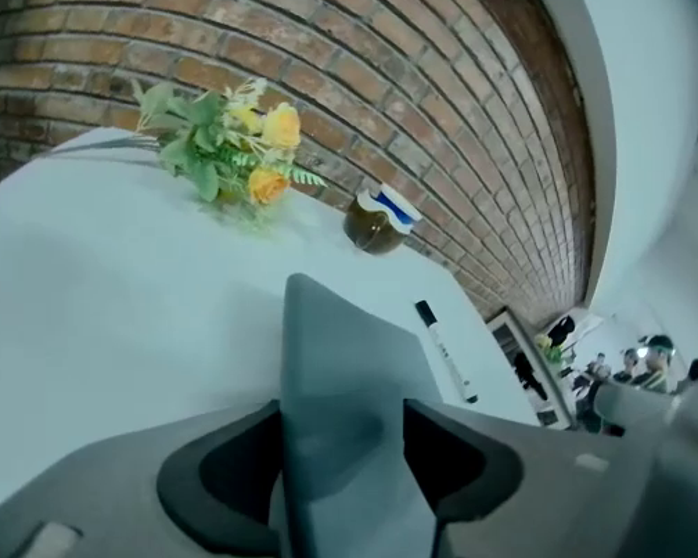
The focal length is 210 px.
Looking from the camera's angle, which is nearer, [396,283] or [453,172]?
[396,283]

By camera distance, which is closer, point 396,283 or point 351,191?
point 396,283

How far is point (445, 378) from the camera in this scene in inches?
8.15

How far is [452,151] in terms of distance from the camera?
17.25 inches

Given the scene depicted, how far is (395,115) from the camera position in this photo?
36.6cm

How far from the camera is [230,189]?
163 millimetres

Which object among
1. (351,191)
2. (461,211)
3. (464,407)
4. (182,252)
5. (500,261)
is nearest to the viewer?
(182,252)

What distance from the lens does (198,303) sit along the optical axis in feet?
0.369

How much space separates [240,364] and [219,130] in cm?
18.0

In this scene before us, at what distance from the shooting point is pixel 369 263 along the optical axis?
29.1 cm

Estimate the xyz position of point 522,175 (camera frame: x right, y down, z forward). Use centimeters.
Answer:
(52.8, -33.1, 50.5)

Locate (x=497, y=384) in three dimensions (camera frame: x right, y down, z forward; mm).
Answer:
(250, 171, 279)

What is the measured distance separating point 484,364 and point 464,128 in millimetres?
507

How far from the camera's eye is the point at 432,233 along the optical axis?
1.998 feet

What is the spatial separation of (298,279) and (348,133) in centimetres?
39.7

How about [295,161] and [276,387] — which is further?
[295,161]

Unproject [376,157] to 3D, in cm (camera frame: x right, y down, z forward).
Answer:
(5.8, -26.5, 42.3)

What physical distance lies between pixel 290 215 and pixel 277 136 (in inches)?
4.59

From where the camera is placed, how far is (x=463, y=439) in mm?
47

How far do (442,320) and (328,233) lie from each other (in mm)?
218

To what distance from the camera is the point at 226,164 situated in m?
0.155

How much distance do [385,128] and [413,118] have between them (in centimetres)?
6.4

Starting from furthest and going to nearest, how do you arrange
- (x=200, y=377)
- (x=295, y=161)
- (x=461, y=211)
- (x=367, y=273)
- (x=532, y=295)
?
1. (x=532, y=295)
2. (x=461, y=211)
3. (x=295, y=161)
4. (x=367, y=273)
5. (x=200, y=377)
